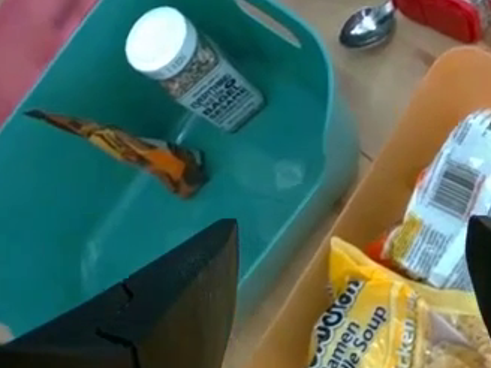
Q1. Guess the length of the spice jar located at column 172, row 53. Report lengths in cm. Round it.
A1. The real-world length of the spice jar located at column 172, row 53 comes to approximately 10 centimeters.

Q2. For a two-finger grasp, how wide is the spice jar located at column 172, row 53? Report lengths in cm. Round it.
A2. In reality, the spice jar located at column 172, row 53 is 4 centimeters wide.

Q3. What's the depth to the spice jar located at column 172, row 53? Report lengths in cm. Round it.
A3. The spice jar located at column 172, row 53 has a depth from the camera of 29 centimeters.

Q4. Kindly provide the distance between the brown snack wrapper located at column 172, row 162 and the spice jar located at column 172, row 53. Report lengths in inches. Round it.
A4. The actual distance between the brown snack wrapper located at column 172, row 162 and the spice jar located at column 172, row 53 is close to 3 inches.

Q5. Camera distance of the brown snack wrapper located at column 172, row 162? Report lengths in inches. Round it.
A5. The distance from the camera to the brown snack wrapper located at column 172, row 162 is 13 inches.

